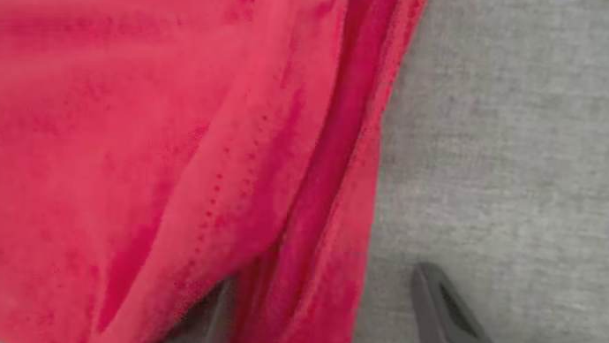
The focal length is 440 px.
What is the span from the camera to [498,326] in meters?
0.094

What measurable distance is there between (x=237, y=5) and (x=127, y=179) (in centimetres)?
4.9

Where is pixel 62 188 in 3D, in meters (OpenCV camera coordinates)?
(-0.063, 0.005, 0.114)

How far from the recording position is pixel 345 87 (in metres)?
0.101

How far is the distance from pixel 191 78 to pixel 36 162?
5.0 centimetres

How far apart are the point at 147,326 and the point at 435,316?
0.055 metres

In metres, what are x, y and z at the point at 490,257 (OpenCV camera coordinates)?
(0.042, 0.019, 0.096)

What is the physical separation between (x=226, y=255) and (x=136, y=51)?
60mm

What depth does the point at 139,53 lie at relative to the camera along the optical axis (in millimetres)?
113

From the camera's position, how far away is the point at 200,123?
10.2 cm

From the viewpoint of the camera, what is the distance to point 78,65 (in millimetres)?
116

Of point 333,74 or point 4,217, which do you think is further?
point 4,217

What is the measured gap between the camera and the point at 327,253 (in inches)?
3.78

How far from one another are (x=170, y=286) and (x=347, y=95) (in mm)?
56

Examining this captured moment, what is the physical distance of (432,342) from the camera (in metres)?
0.084

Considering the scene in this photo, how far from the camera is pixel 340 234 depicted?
98mm

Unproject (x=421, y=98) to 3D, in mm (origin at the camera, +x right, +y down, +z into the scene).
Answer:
(28, -18, 107)

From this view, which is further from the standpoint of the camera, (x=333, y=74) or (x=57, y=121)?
(x=57, y=121)

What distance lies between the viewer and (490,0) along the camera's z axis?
0.109m
